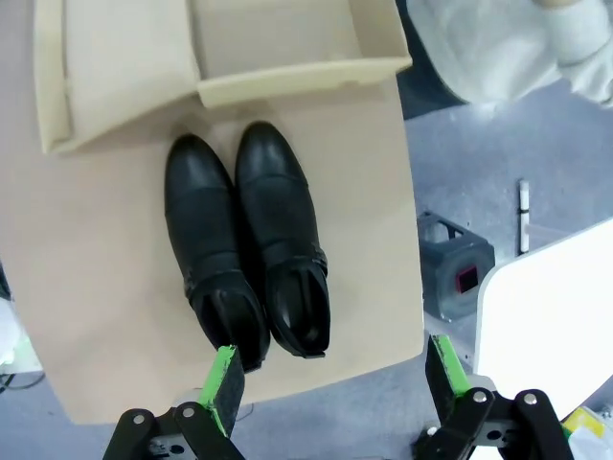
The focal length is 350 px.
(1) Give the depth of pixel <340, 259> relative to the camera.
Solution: Roughly 18.0 in from the viewpoint.
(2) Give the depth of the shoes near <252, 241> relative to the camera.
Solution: Roughly 14.0 in from the viewpoint.
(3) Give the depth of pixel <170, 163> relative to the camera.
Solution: Roughly 14.1 in from the viewpoint.
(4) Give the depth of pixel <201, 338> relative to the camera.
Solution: Roughly 17.3 in from the viewpoint.
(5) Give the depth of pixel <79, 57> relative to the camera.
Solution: Roughly 13.2 in from the viewpoint.
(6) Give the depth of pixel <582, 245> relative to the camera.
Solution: Roughly 21.5 in from the viewpoint.
